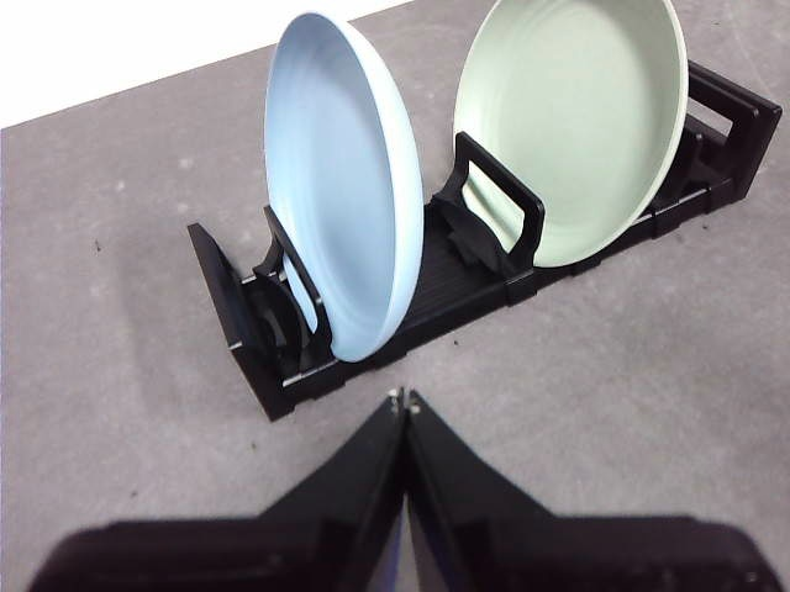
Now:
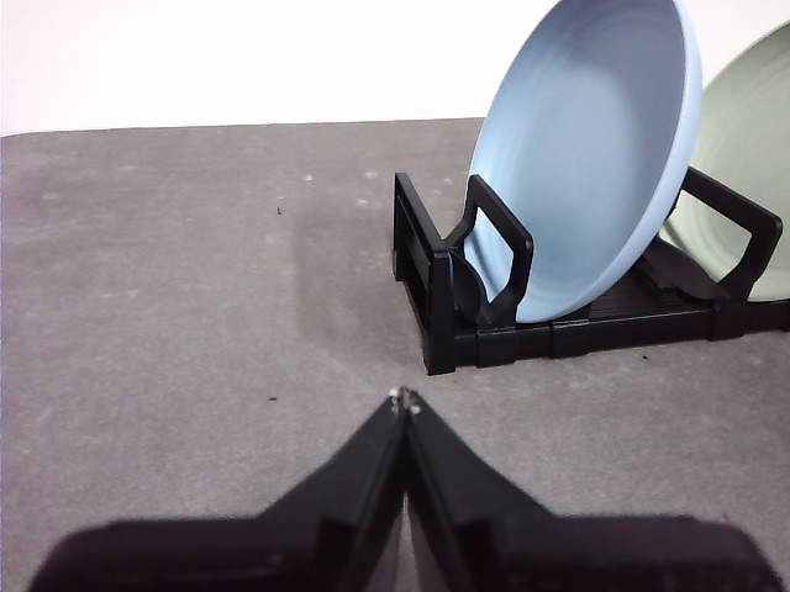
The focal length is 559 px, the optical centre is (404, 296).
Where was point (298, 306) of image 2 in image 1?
[139, 373]
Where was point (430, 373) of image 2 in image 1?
[271, 419]
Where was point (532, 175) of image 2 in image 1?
[323, 189]
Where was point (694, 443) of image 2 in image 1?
[492, 428]
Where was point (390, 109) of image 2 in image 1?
[192, 53]
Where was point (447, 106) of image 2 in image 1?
[254, 34]
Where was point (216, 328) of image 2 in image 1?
[65, 426]
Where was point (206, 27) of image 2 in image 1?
out of view
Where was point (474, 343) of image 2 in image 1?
[302, 384]
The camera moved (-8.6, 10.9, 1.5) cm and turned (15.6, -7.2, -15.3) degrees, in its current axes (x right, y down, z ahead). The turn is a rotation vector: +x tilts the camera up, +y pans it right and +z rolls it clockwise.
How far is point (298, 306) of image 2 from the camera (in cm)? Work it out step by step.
Match in image 1: (139, 373)
Lens distortion: small
Corrected for the turn = (139, 373) rotated by (-15.6, 7.2, 15.3) degrees = (177, 461)
Shift in y = 461 - 306 = 155 px
Pixels from centre = 461 - 296 = 165 px
Depth = (focal length · move down - pixels from centre · move ahead) / shift = (559 · 10.9 - 165 · 1.5) / 155 = (6093.1 - 247.5) / 155 = 5845.6 / 155 = 37.7 cm
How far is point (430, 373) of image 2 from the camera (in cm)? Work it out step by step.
Match in image 1: (271, 419)
Lens distortion: small
Corrected for the turn = (271, 419) rotated by (-15.6, 7.2, 15.3) degrees = (284, 551)
Shift in y = 551 - 373 = 178 px
Pixels from centre = 551 - 296 = 255 px
Depth = (focal length · move down - pixels from centre · move ahead) / shift = (559 · 10.9 - 255 · 1.5) / 178 = (6093.1 - 382.5) / 178 = 5710.6 / 178 = 32.1 cm
